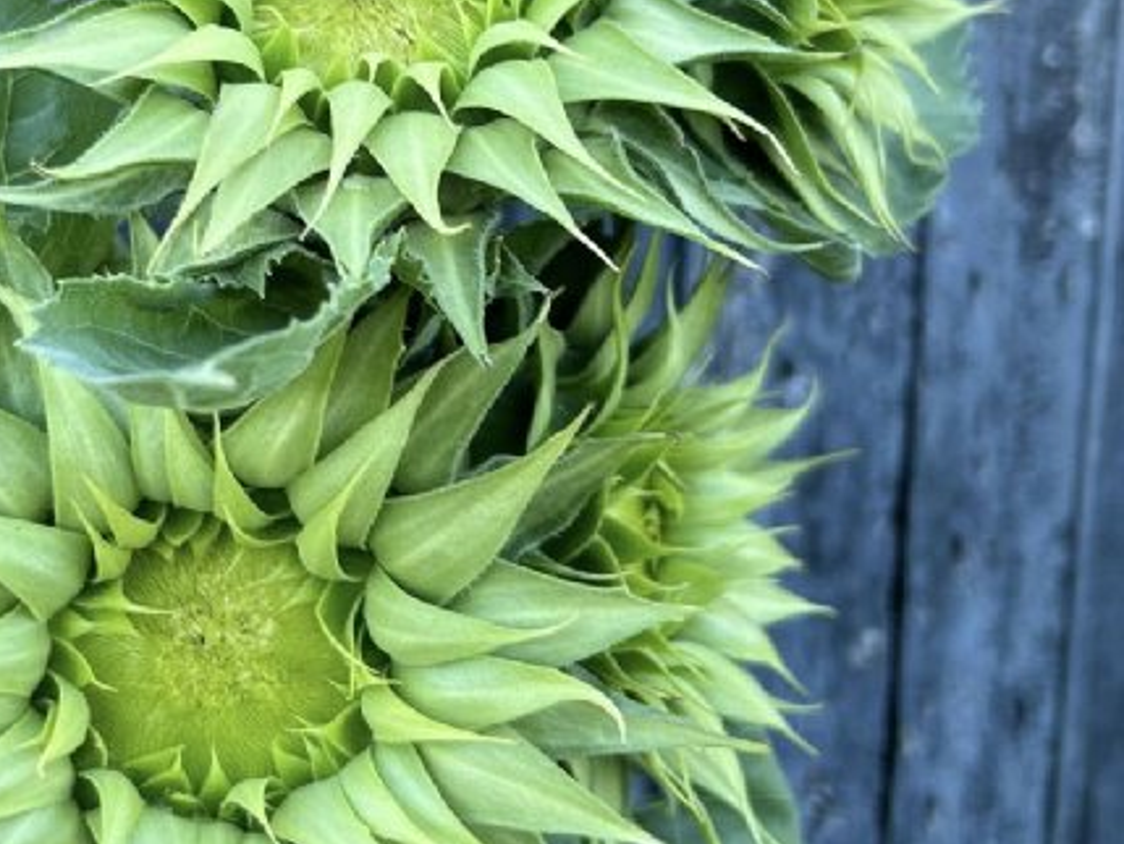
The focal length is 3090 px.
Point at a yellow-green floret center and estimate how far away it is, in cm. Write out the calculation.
Location: (216, 667)
Edge pixels: (134, 556), (302, 779)
Size in pixels = √((302 - 134)² + (779 - 556)²) = 279 px
Physical size ≈ 4.6 cm
Depth = focal length × physical size / size in pixels = 3090 × 4.6 / 279 = 50.9 cm
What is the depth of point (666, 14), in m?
0.48
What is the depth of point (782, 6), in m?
0.52
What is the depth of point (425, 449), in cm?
50.0
